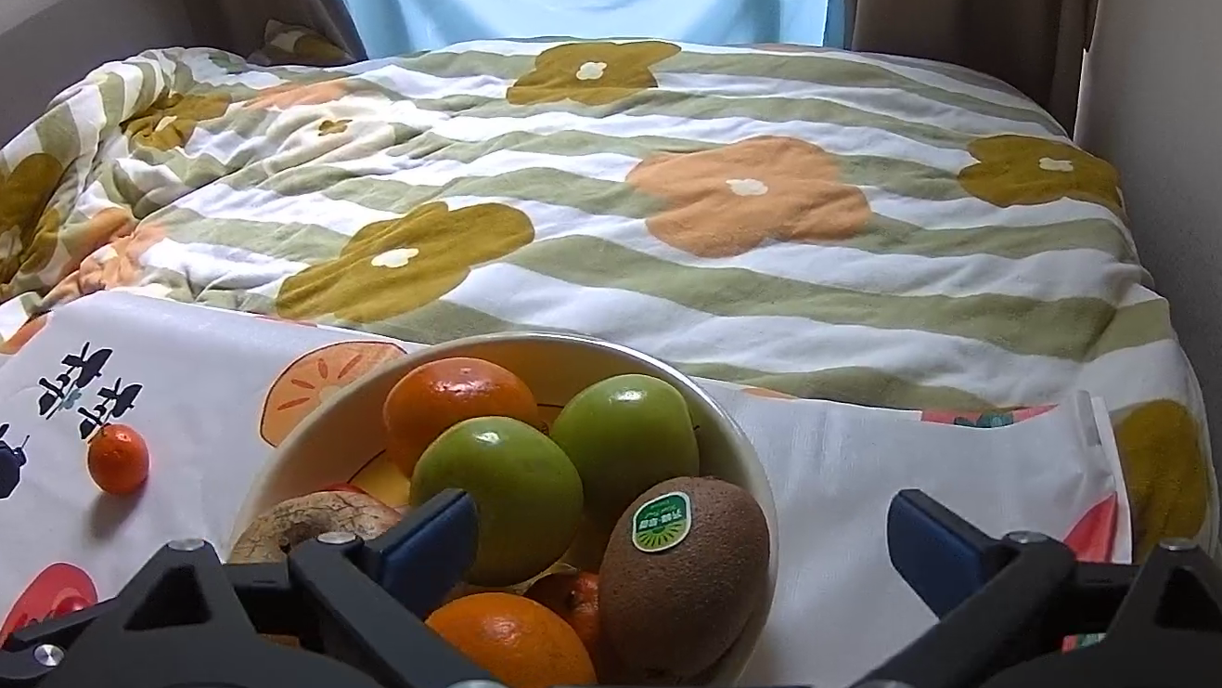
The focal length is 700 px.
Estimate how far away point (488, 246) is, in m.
0.726
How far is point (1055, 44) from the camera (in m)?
1.123
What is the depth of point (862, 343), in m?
0.592
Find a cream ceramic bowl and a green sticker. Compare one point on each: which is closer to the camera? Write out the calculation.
Cream ceramic bowl: at (335, 444), depth ≈ 26.5 cm
Green sticker: at (665, 519), depth ≈ 19.6 cm
Depths: 19.6 < 26.5
Closer: green sticker
